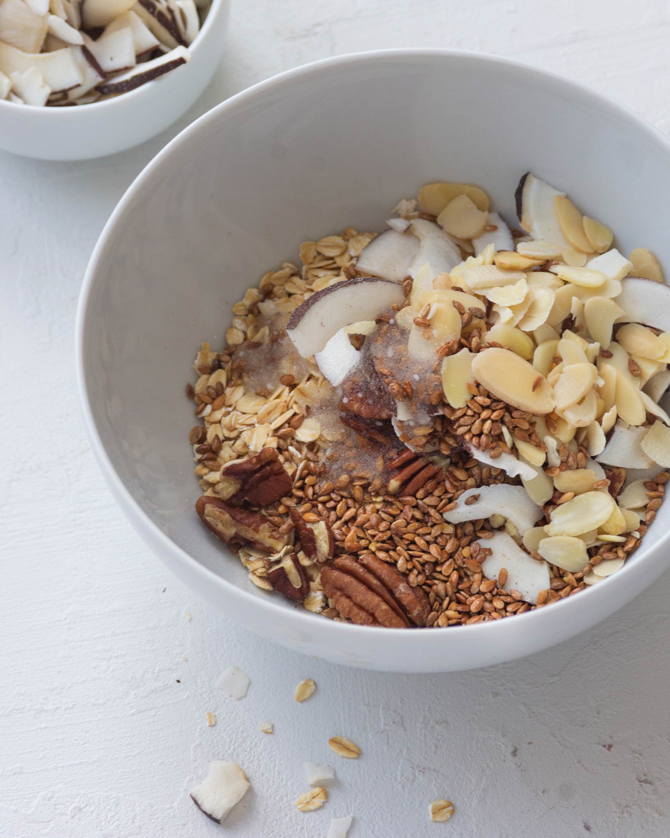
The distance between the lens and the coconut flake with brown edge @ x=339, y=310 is 32.3 cm.
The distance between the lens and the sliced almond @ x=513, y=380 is 30.2 cm.
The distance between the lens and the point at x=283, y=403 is 32.8 cm.
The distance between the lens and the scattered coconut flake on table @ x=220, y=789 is 32.1 cm.
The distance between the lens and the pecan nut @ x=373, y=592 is 30.4 cm.
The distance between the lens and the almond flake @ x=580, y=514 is 30.0 cm.
